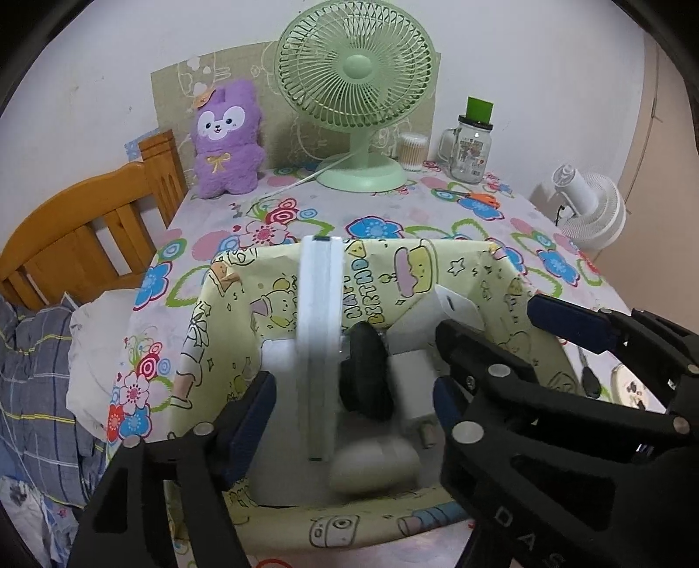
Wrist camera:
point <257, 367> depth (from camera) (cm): 19
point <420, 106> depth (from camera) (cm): 47
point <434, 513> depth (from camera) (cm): 7
